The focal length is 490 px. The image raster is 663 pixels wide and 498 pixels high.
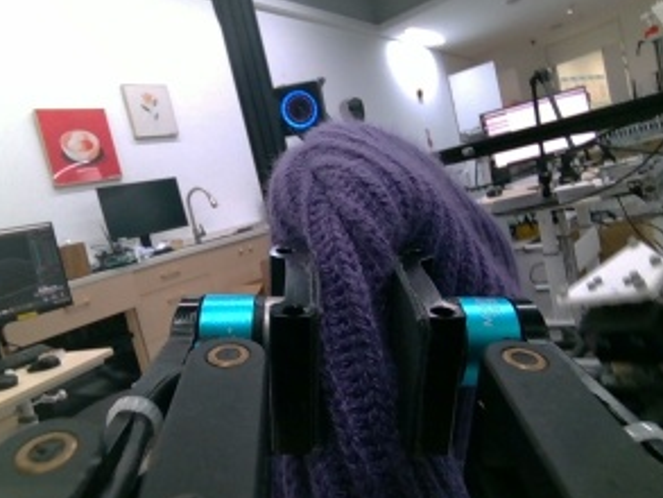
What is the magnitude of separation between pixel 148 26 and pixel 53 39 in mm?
751

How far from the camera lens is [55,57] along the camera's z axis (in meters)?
3.02

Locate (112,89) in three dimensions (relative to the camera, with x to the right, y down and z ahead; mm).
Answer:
(-1505, -1092, 3277)

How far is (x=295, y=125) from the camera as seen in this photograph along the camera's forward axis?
1236 mm

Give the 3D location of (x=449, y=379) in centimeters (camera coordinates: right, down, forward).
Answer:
(2.0, 2.2, 8.5)

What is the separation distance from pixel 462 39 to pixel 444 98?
635 millimetres

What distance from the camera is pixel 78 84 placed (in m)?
3.10

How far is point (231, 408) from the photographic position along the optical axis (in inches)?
2.37

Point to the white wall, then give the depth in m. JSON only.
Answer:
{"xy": [78, 80], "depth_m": 3.107}

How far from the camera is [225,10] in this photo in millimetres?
1381

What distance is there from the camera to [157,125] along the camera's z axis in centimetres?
350.3

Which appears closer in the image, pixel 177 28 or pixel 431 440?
pixel 431 440

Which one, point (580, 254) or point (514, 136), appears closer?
point (514, 136)

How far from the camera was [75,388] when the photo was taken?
249.0 centimetres

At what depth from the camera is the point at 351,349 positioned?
3.52 inches

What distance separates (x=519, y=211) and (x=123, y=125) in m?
2.65

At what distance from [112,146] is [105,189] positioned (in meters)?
0.34
